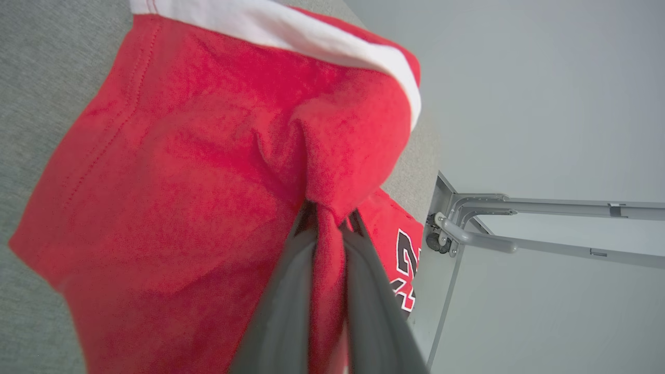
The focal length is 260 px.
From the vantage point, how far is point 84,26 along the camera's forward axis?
0.13 meters

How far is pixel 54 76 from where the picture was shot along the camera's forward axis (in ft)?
0.39

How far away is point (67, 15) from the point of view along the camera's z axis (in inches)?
4.95

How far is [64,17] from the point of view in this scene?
4.91 inches

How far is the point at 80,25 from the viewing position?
12.8cm

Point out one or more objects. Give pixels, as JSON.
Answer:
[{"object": "flat printed number", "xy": [404, 259]}]
